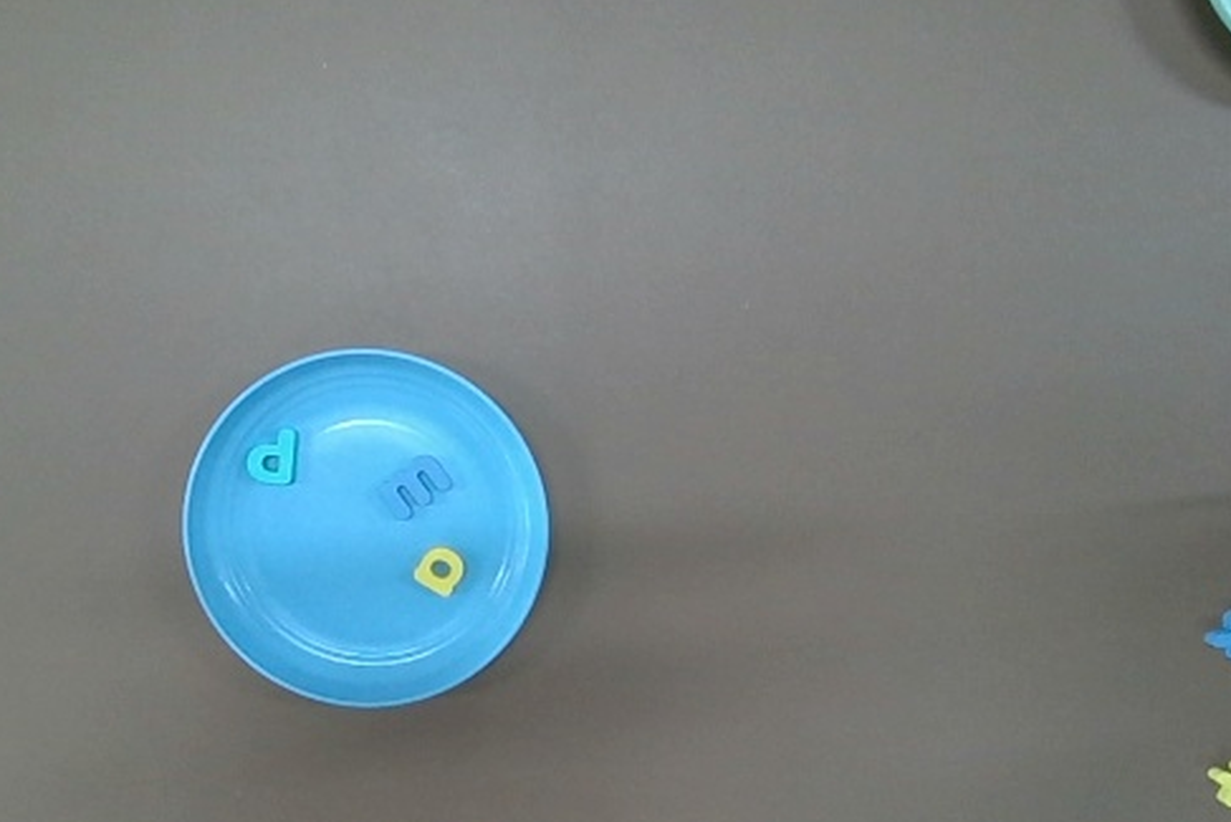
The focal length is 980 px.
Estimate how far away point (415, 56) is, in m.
0.52
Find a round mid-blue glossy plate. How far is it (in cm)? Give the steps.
Pixel: (362, 519)
Endpoints: (183, 528), (547, 528)
Span in pixels = 547 − 183 = 364 px
Physical span ≈ 19.7 cm
Distance = focal length × physical span ÷ span in pixels = 980 × 19.7 ÷ 364 = 53.0 cm
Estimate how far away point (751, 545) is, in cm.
56.0
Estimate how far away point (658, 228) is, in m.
0.53
